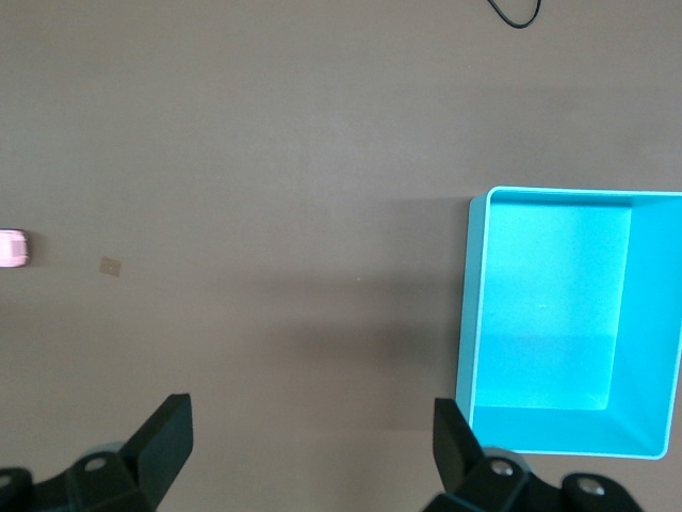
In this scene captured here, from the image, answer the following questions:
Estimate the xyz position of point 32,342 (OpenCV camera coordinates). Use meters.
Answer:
(-0.456, 0.125, 0.598)

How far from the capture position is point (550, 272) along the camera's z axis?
0.569 m

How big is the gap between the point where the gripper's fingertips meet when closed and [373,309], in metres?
0.422

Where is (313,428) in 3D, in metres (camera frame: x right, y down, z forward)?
(-0.044, 0.251, 0.606)

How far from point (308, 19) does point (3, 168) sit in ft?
1.531

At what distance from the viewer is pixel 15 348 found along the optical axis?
23.61 inches

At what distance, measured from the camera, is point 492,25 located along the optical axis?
0.533m

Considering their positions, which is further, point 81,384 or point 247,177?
point 81,384

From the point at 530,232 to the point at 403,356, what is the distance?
9.71 inches

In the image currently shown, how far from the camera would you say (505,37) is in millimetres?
534

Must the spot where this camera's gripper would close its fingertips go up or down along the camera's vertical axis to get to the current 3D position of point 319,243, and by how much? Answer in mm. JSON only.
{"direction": "up", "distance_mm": 79}

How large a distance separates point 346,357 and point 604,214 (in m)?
0.407

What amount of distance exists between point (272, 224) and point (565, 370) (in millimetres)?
465

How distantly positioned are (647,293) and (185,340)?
0.626 m

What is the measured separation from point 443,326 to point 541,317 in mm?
138

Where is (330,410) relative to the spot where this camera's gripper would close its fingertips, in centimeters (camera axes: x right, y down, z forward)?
(-0.8, 16.3, 43.8)

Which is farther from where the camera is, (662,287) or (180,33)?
(180,33)

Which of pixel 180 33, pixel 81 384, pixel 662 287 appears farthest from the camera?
pixel 81 384

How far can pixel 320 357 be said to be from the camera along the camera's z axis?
59.2cm

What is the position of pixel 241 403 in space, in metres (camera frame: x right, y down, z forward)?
(-0.150, 0.214, 0.603)

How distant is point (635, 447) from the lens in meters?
0.507

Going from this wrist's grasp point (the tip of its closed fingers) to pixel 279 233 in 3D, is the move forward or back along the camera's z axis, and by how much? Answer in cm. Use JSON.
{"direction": "forward", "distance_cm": 40.8}

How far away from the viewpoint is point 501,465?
0.104m

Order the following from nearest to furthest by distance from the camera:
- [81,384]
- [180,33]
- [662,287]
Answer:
[662,287], [180,33], [81,384]

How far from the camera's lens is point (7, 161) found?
0.567m

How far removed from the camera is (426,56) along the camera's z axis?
539mm

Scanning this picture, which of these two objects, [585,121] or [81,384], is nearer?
[585,121]
